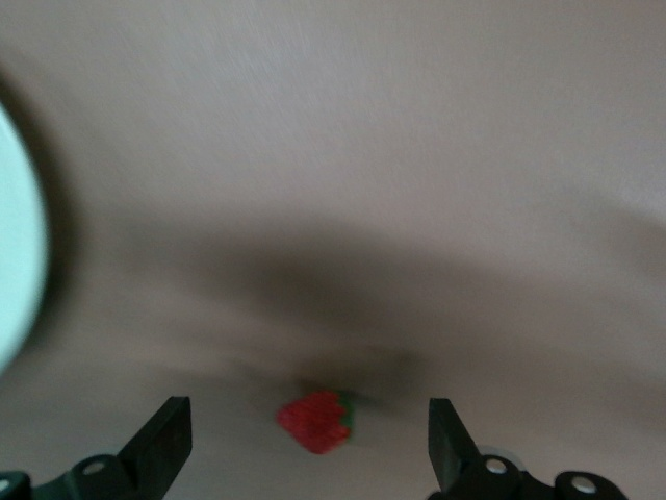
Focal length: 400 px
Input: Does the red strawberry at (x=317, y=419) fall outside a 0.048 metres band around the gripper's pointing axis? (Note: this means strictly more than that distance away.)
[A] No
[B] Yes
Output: A
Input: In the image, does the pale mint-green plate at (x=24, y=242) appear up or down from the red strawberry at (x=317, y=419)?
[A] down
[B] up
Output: B
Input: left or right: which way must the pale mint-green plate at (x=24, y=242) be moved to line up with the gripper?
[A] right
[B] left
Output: A
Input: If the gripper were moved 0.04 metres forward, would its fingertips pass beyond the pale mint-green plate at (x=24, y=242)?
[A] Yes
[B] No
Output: A
